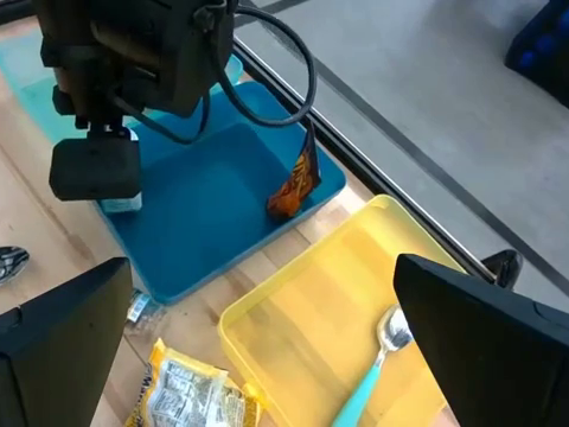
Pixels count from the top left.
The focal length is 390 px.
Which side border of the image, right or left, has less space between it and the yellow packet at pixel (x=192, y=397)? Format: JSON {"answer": "left"}
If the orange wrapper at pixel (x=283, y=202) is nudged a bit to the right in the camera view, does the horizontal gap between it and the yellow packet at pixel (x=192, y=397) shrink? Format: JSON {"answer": "no"}
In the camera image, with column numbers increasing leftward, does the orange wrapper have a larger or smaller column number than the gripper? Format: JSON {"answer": "smaller"}
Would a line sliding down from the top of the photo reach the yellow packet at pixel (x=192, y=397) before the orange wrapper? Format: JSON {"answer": "no"}
